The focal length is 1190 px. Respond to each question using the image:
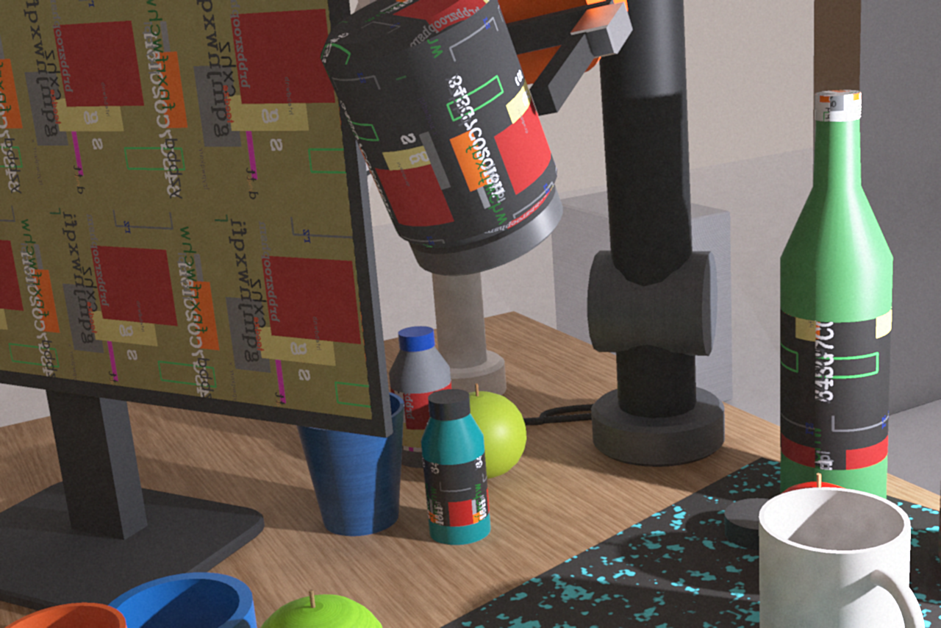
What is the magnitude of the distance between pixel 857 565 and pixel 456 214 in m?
0.31

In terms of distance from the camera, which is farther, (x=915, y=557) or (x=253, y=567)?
(x=253, y=567)

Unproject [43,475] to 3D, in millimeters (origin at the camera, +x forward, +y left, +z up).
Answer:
(1050, 377, -142)

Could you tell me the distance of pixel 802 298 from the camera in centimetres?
82.3

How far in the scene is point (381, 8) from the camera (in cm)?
51.3

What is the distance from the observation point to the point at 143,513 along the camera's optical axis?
90.8 centimetres

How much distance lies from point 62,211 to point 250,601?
297mm

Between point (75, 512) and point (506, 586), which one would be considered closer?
point (506, 586)

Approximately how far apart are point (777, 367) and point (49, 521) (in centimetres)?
266.8

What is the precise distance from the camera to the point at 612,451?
0.98 meters

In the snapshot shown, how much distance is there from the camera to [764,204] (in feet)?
17.57

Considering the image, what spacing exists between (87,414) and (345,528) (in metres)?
0.21

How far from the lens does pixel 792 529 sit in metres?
0.72

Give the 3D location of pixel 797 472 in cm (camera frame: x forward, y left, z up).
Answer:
(86.3, -23.7, -11.5)

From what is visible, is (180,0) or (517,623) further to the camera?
(517,623)

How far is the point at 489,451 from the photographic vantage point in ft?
3.07

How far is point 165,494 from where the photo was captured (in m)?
0.97

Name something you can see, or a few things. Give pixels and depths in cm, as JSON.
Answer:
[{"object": "jar", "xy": [446, 129], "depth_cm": 48.5}]
